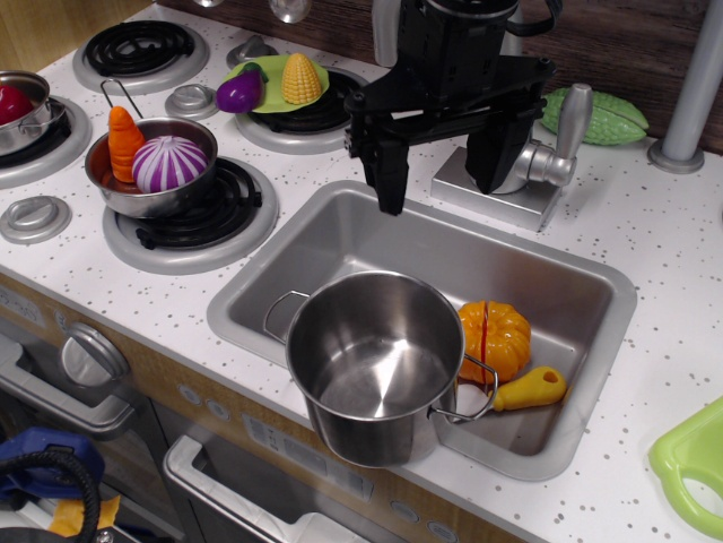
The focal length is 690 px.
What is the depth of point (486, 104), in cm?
32.8
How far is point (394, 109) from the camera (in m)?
0.297
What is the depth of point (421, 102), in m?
0.300
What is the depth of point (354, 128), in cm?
30.6
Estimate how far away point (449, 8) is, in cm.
26.5
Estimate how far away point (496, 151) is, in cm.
34.2
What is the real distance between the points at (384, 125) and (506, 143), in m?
0.064
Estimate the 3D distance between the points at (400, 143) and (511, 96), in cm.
5.9
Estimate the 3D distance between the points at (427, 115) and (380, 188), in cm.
4.0
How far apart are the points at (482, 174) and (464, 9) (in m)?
0.113
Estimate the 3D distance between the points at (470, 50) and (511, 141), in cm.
6.3
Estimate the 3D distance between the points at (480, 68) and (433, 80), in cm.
2.1
